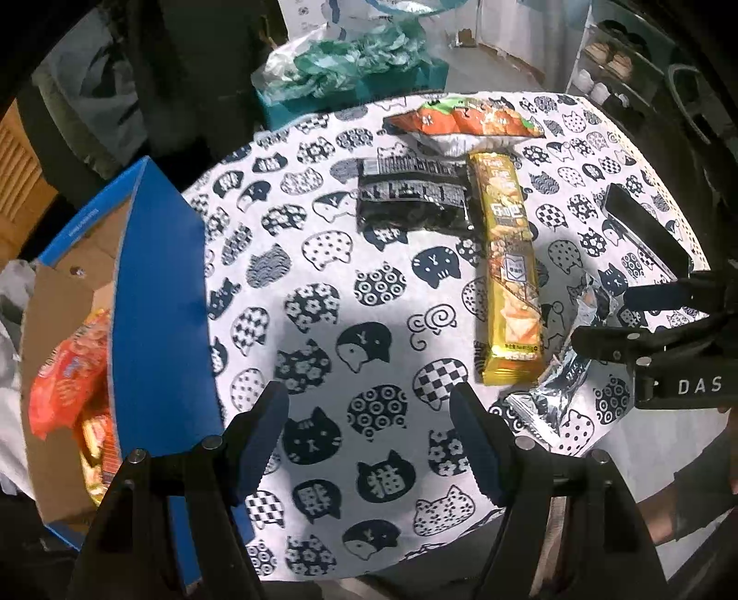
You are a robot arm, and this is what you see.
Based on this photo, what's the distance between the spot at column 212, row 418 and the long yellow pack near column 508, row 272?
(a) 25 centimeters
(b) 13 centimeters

a

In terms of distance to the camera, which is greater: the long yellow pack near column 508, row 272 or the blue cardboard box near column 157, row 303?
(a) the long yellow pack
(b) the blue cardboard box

a

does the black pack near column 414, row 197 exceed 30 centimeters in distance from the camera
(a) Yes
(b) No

b

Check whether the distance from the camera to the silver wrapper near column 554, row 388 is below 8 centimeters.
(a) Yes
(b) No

b

